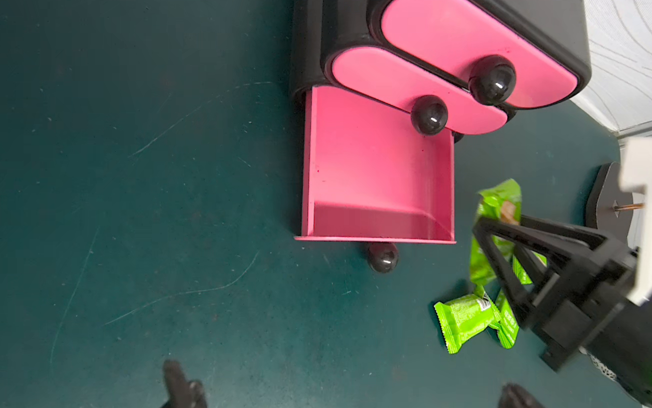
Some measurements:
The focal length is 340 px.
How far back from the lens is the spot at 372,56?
about 230 millimetres
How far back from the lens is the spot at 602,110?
about 663 millimetres
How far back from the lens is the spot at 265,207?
about 291 millimetres
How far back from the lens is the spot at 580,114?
about 623 millimetres
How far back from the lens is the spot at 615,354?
about 177 millimetres
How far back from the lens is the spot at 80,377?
about 219 millimetres
